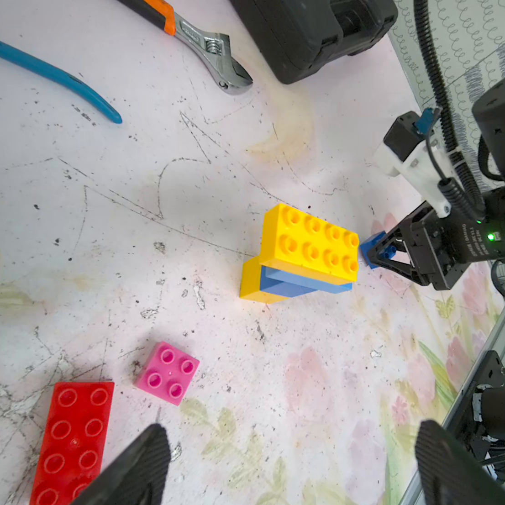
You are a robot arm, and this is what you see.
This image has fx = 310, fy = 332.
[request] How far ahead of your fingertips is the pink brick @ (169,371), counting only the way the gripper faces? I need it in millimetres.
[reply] 99
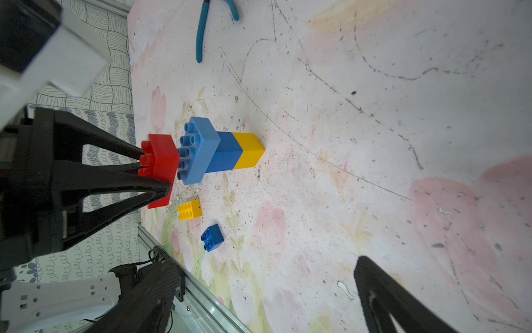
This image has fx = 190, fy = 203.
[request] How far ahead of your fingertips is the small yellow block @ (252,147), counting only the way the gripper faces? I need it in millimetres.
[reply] 153
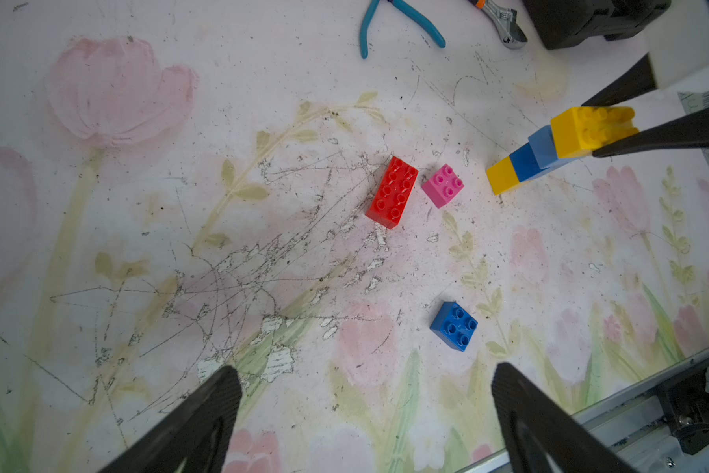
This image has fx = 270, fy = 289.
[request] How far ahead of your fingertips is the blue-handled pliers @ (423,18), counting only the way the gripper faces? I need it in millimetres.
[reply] 361
